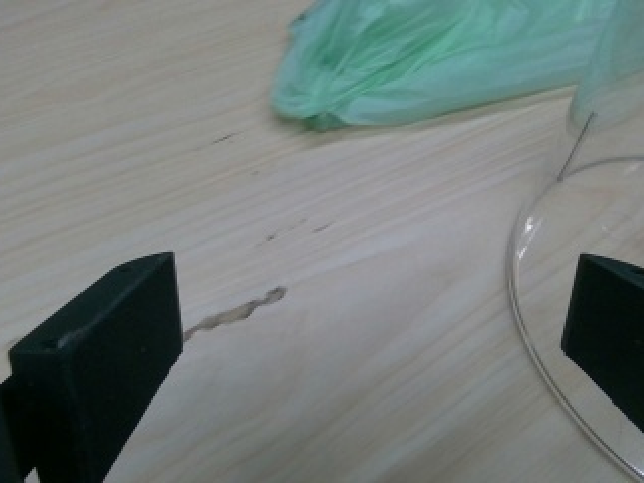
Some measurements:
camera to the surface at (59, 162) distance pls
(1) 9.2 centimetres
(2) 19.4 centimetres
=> (2)
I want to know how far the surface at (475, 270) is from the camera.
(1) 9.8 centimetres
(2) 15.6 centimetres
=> (2)
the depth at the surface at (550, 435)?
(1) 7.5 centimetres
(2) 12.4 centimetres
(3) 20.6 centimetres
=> (2)
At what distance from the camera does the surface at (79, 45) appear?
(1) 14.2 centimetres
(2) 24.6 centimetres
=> (2)
